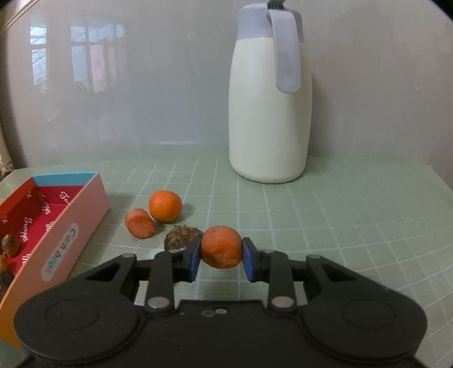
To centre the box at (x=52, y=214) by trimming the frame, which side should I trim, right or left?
Right.
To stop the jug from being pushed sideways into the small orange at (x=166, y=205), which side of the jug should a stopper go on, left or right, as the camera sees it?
Left.
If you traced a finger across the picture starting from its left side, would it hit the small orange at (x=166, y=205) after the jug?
No.
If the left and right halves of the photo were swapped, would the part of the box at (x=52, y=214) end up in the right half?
Yes.
